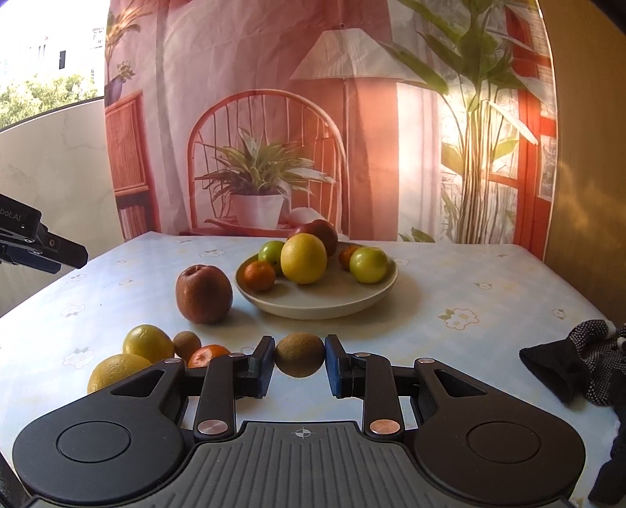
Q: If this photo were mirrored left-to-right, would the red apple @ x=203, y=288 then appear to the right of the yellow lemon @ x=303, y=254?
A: yes
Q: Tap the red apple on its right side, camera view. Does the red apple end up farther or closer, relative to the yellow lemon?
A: farther
